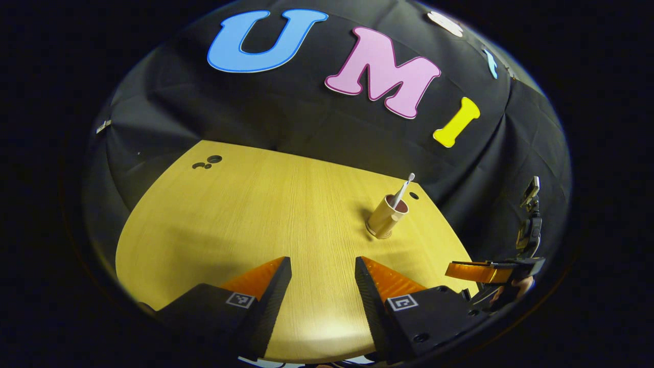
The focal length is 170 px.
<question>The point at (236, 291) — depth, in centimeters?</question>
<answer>approximately 7.7 cm</answer>
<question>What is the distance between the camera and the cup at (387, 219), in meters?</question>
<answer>approximately 0.389 m</answer>
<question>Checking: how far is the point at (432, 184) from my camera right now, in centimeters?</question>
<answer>approximately 76.6 cm</answer>
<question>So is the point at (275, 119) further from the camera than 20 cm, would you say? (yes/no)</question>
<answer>yes</answer>
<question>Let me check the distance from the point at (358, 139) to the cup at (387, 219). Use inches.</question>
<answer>approximately 12.9 in</answer>
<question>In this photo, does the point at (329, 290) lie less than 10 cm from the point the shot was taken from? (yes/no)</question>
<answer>no</answer>
